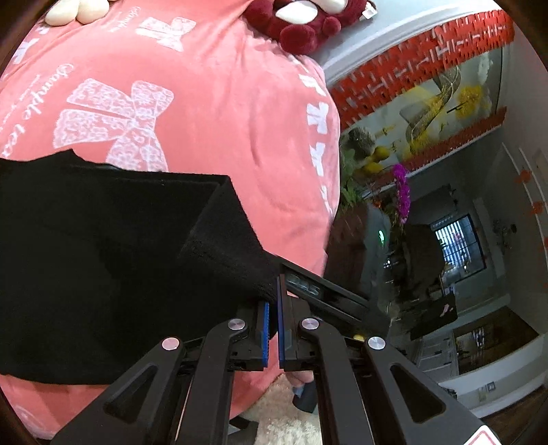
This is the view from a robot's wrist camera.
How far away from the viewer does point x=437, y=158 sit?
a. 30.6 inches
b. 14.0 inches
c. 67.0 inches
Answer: c.
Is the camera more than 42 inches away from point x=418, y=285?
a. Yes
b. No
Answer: a.
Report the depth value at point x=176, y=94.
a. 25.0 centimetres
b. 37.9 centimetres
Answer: b.
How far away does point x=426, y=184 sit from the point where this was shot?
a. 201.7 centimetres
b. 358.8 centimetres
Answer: b.
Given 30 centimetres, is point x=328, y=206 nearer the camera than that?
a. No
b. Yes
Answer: a.
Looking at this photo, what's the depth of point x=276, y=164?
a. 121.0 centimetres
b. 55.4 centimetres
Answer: b.
